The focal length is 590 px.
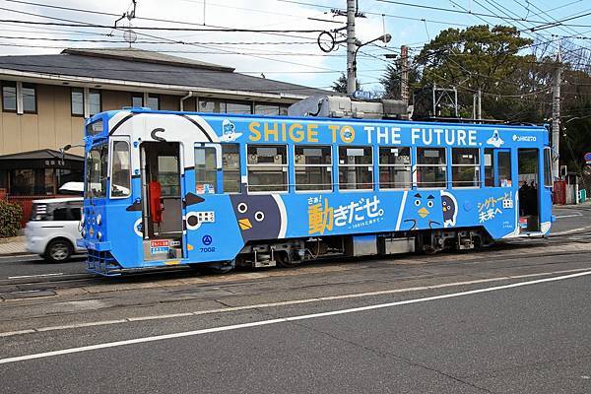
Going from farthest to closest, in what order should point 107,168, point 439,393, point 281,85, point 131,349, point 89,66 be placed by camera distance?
point 281,85 → point 89,66 → point 107,168 → point 131,349 → point 439,393

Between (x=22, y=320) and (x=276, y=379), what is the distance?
430 cm

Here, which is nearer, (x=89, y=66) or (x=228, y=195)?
(x=228, y=195)

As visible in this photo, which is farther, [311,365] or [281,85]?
[281,85]

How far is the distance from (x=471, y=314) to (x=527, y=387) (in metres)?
2.78

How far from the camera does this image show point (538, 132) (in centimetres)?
1623

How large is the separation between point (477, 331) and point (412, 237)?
24.8 ft

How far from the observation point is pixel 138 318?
780 centimetres

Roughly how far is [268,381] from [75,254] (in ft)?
42.3

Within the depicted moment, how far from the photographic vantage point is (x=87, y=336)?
687 centimetres

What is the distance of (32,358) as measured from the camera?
5977 mm

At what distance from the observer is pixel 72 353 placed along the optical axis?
6145mm

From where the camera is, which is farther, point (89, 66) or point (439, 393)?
point (89, 66)

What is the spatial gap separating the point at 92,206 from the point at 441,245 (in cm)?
849

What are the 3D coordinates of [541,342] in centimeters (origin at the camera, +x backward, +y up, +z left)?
(-643, -159, -269)

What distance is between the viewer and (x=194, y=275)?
1222 centimetres

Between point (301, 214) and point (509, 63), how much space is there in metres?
49.0

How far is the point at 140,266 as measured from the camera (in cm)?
1087

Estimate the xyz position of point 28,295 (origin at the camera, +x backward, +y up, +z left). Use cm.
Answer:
(-992, -167, 452)

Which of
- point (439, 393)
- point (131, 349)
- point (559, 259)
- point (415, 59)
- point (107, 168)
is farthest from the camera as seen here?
point (415, 59)

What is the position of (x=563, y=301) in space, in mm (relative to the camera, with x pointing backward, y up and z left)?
(-8578, -1533, -3924)

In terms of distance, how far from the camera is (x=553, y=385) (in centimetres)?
507

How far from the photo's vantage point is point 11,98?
2542 cm
